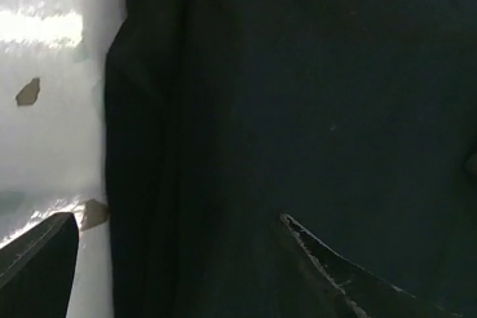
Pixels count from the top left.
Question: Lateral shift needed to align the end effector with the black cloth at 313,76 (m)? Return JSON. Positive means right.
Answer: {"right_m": 0.052}

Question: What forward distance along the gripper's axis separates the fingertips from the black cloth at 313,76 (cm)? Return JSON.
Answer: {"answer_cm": 6.5}

